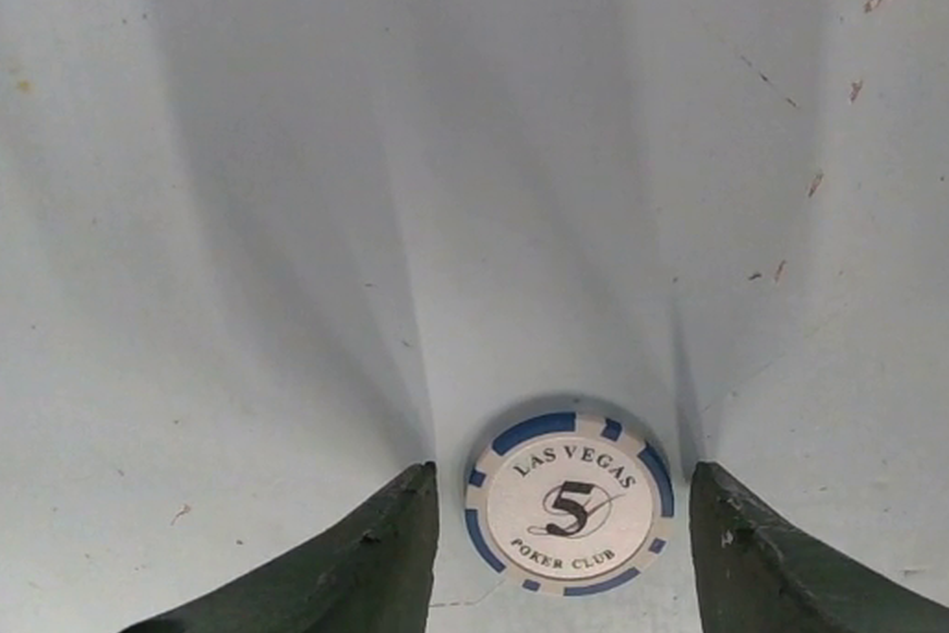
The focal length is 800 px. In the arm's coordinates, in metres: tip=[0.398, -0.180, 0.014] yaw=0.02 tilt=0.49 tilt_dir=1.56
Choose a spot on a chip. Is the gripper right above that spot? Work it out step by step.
Chip: pixel (569, 493)
Where the gripper would land: (563, 484)
Gap right in the picture ≈ 0.002 m
Gap up in the picture ≈ -0.002 m
Picture right, in the arm's axes = (cos(yaw), sin(yaw)) = (cos(0.02), sin(0.02)) = (1.000, 0.020)
Picture up, in the arm's axes = (-sin(yaw), cos(yaw)) = (-0.020, 1.000)
Move = gap right × picture right + gap up × picture up = 0.002 × (1.000, 0.020) + (-0.002) × (-0.020, 1.000) = (0.002, -0.002) m
New position = tip + move = (0.398, -0.180) + (0.002, -0.002) = (0.400, -0.182) m
Length of the move = √(0.002² + (-0.002)²) = 0.003 m
Lined up (within 0.02 m)? 0.003 < 0.02, so yes
